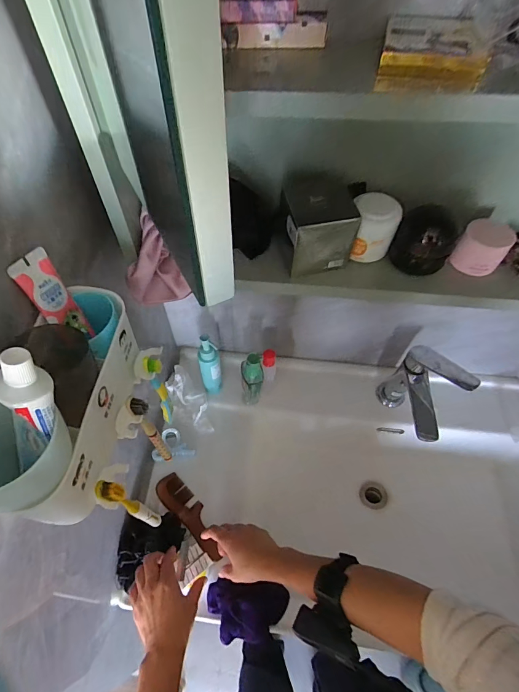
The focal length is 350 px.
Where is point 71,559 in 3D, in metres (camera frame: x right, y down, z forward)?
(-0.224, 0.256, 0.377)

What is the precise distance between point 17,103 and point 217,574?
599mm

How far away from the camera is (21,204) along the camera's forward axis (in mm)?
286

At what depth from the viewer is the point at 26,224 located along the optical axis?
0.294m

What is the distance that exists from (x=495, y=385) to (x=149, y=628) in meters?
0.728

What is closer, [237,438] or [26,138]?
[26,138]

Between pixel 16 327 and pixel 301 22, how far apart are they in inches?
13.75

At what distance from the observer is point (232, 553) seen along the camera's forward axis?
18.12 inches

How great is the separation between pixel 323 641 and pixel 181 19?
493 millimetres

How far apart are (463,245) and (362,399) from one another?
1.298 feet

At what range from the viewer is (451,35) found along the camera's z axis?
0.317 m

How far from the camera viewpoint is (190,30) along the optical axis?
0.375 ft

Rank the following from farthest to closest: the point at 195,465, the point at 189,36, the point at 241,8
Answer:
1. the point at 195,465
2. the point at 241,8
3. the point at 189,36

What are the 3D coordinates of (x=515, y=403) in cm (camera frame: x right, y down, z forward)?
(48.5, 11.7, 70.7)

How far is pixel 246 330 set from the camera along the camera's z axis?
0.710m

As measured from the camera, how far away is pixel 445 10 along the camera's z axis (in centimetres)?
33.8

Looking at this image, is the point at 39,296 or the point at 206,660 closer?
the point at 39,296

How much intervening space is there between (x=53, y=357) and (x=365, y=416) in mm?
621

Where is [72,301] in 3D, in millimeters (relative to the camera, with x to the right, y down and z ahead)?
(-177, -39, 326)

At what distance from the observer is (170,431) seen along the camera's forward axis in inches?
24.97

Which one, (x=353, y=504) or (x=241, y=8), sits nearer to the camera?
(x=241, y=8)

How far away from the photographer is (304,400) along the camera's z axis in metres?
0.807

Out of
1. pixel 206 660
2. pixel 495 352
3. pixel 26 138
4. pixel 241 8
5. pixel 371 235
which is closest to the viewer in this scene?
pixel 26 138
